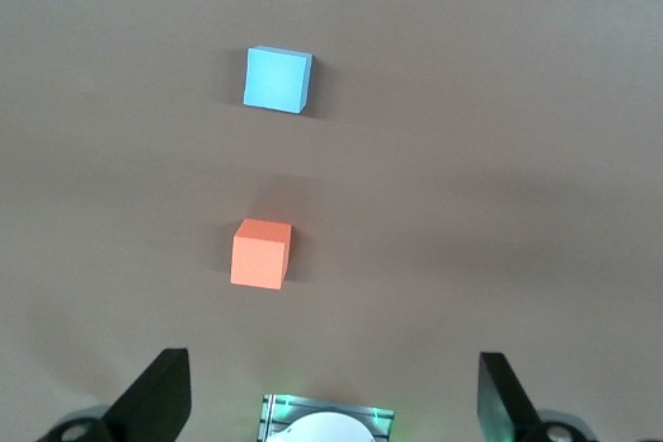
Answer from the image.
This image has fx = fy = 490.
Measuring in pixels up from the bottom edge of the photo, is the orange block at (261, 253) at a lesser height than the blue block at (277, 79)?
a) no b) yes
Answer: b
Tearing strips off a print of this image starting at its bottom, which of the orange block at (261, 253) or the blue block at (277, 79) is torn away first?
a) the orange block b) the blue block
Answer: a
